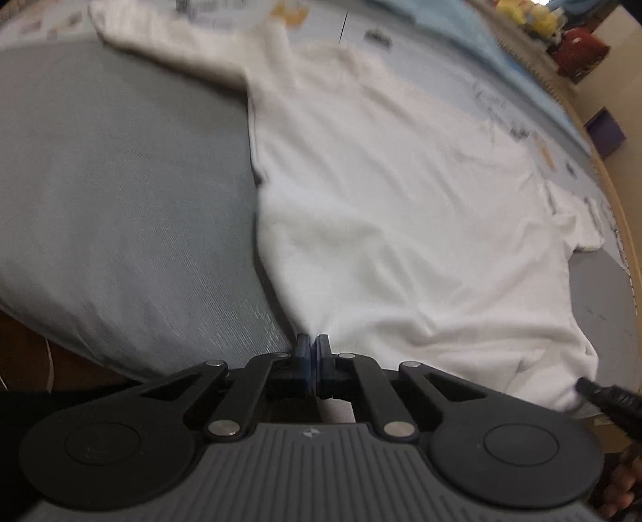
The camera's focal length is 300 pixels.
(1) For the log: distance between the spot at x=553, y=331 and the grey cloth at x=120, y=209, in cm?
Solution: Approx. 41.6cm.
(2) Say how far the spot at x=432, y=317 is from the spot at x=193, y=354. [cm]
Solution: Approx. 16.1cm.
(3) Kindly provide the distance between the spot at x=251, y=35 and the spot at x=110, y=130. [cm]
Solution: Approx. 23.6cm.
